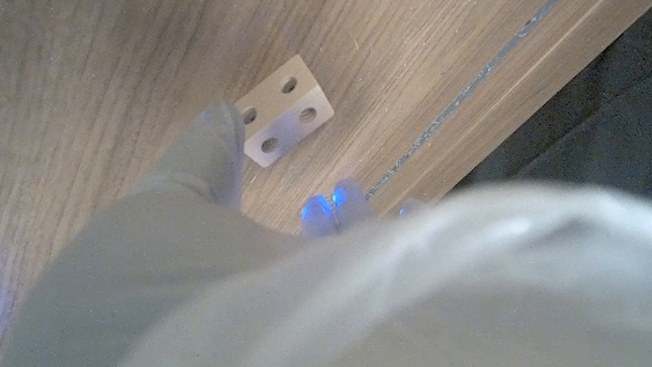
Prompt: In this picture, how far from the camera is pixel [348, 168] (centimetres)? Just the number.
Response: 33.0

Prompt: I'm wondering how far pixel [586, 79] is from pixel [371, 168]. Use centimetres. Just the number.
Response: 42.0

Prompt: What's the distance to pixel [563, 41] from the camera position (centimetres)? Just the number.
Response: 36.0

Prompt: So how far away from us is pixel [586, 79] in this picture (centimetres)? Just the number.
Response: 46.9

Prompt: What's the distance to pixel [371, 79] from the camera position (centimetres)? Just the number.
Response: 24.4

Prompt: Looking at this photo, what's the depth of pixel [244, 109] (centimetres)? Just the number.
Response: 19.6

